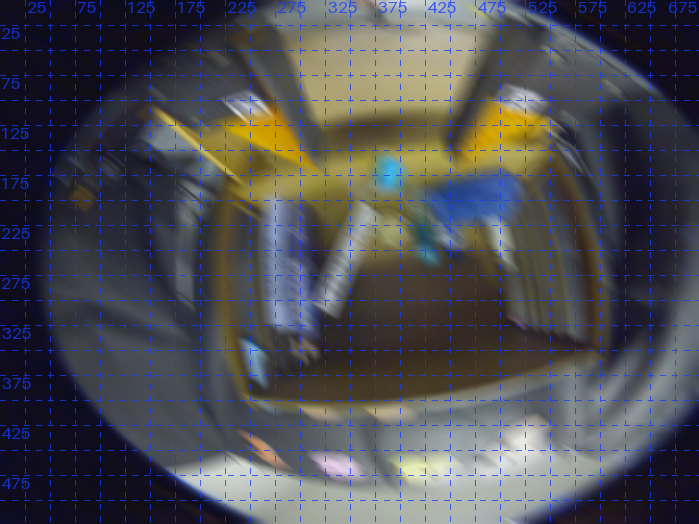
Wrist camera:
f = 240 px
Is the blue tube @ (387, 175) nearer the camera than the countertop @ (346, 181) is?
yes
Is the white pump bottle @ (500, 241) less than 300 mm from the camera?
no
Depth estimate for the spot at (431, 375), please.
330 mm
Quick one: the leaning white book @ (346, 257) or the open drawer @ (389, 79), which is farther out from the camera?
the leaning white book
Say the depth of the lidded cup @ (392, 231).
515 mm
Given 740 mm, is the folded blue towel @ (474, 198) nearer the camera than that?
yes
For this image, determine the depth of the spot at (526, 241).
401 mm
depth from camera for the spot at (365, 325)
600 mm
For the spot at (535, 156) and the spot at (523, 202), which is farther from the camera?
the spot at (523, 202)
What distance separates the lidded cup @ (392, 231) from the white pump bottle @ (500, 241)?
257 mm
